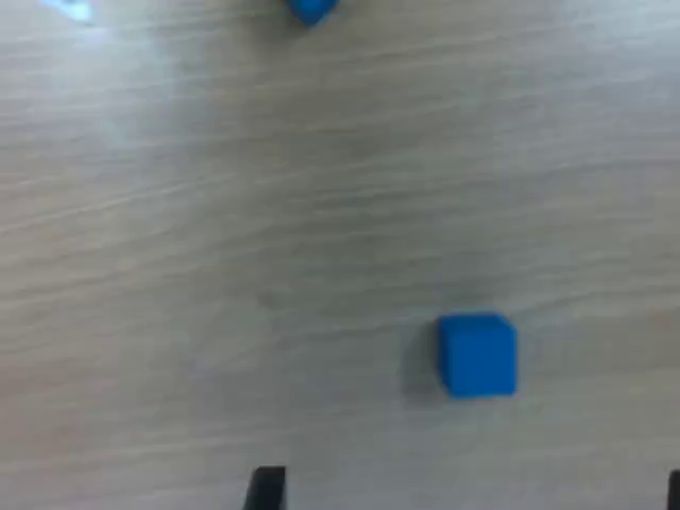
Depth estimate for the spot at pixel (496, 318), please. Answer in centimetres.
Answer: Depth: 26.1 centimetres.
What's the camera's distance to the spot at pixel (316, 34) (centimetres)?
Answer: It's 25.3 centimetres away.
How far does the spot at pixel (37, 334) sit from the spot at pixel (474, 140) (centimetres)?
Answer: Roughly 19.1 centimetres.
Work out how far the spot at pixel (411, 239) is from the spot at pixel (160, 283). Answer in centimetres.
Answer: Estimated: 10.3 centimetres.
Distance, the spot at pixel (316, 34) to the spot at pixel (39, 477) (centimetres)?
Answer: About 21.2 centimetres.
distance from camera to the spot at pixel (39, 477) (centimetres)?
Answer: About 27.0 centimetres.
